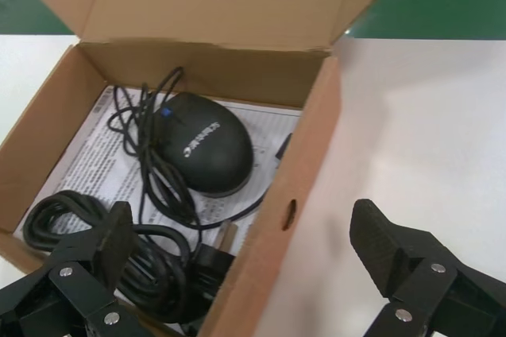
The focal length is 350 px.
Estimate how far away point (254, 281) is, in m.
0.167
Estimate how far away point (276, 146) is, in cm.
23.0
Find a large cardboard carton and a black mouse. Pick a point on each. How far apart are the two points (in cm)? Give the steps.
Large cardboard carton: pixel (247, 44), depth ≈ 21.1 cm
Black mouse: pixel (205, 147), depth ≈ 20.7 cm
Gap in the image plane ≈ 6.9 cm
Depth gap = 21.1 − 20.7 = 0.4 cm
Distance = √(gap in the image plane² + depth gap²) = √(6.9² + 0.4²) = 6.9 cm
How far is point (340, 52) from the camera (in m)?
0.239
